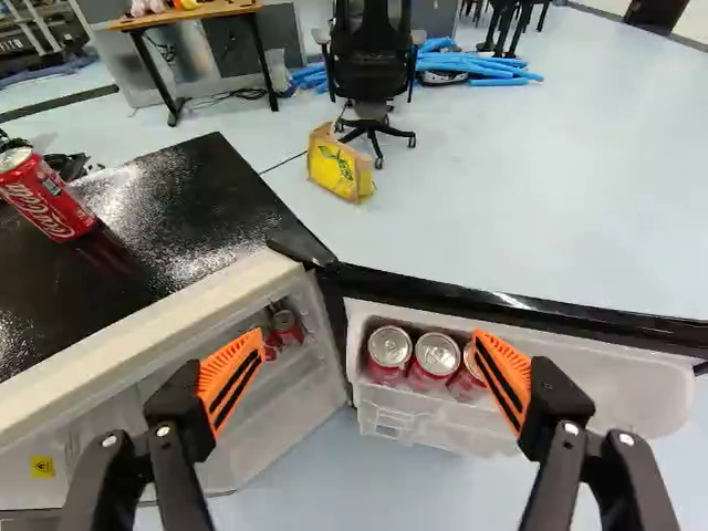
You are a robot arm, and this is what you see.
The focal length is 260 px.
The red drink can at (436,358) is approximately 5 cm in width.
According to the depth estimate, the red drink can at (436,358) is 31 cm from the camera.
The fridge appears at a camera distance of 24 cm.
